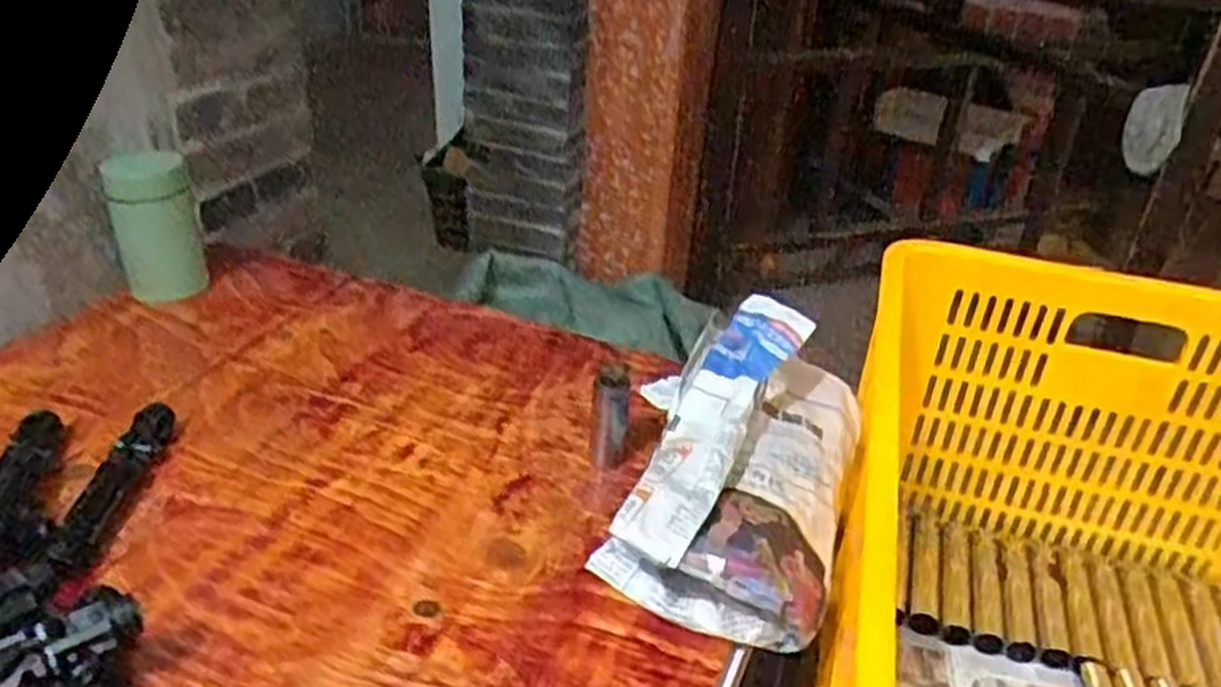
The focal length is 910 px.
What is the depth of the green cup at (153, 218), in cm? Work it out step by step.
Edges: (138, 151), (175, 301)
Real span: about 13.6 cm
Span in pixels = sqrt((175 - 138)^2 + (301 - 151)^2) = 154 px
Distance = focal length * real span / span in pixels = 910 * 13.6 / 154 = 80.4 cm
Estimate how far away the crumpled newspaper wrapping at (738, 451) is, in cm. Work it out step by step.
Edges: (792, 310), (691, 631)
Real span: about 21.8 cm
Span in pixels = sqrt((792 - 691)^2 + (631 - 310)^2) = 337 px
Distance = focal length * real span / span in pixels = 910 * 21.8 / 337 = 58.9 cm
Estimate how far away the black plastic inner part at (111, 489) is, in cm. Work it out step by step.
Edges: (167, 405), (58, 571)
Real span: about 12.3 cm
Span in pixels = sqrt((167 - 58)^2 + (571 - 405)^2) = 199 px
Distance = focal length * real span / span in pixels = 910 * 12.3 / 199 = 56.2 cm
